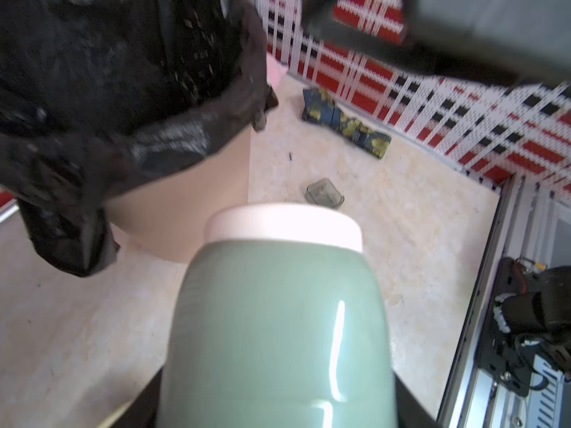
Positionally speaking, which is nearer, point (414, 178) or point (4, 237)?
point (4, 237)

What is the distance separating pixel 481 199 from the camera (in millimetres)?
529

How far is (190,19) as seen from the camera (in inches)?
9.85

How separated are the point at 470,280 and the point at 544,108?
32.5 centimetres

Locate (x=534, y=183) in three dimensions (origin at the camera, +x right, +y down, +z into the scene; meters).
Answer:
(0.546, -0.064, 0.561)

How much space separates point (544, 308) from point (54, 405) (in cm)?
65.0

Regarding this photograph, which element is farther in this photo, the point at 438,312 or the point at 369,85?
the point at 369,85

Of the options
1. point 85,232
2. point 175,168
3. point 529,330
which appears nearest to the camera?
point 175,168

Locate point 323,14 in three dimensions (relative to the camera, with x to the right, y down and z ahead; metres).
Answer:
(0.019, -0.094, 0.122)

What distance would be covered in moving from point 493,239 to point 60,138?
0.648 meters

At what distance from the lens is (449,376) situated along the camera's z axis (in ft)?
1.258

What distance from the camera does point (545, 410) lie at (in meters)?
0.376

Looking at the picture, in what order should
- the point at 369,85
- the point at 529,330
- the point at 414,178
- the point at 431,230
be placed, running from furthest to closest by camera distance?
the point at 369,85
the point at 414,178
the point at 431,230
the point at 529,330

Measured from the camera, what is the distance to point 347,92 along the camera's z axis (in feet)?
2.161

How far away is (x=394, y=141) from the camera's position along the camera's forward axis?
1.865ft

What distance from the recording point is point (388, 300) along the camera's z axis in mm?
413

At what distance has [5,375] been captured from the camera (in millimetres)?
300

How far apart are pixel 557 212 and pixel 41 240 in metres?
0.855

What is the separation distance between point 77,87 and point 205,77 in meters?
0.140

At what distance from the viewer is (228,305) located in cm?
5.1

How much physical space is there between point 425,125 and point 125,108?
0.633 metres

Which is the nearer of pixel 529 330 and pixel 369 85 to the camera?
pixel 529 330

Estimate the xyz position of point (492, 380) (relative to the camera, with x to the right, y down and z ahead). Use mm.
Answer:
(309, 234, 383)
